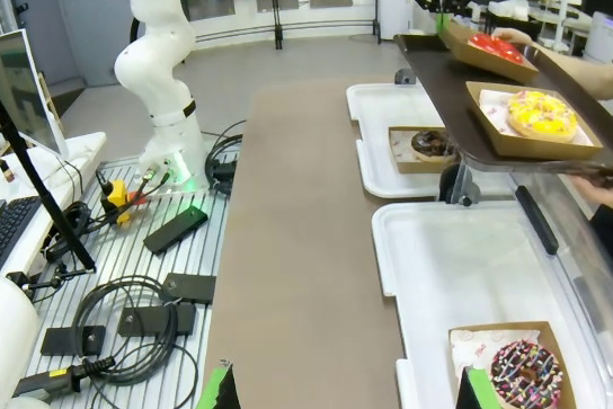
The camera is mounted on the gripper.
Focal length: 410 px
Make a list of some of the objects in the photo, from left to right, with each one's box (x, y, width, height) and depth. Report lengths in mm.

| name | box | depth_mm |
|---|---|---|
| white plastic tray | [347, 85, 163, 113] | 904 |
| brown cardboard tray | [389, 126, 71, 49] | 719 |
| dark chocolate donut | [411, 131, 37, 26] | 768 |
| brown cardboard tray | [441, 21, 98, 62] | 539 |
| brown cardboard tray | [465, 81, 138, 79] | 404 |
| red frosted donut | [469, 34, 55, 30] | 544 |
| yellow frosted donut | [508, 90, 70, 53] | 418 |

